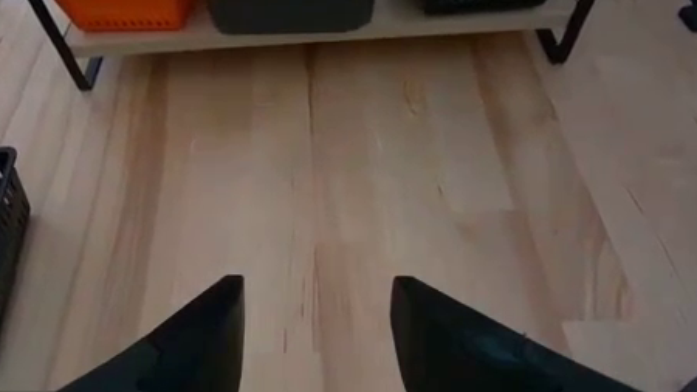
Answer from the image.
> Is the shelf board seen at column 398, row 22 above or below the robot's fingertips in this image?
above
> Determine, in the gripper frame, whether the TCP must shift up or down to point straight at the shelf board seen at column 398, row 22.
up
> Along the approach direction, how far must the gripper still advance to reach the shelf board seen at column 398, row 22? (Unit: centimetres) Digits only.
31.5
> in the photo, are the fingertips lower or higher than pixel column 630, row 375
higher
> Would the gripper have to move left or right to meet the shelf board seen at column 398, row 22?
right
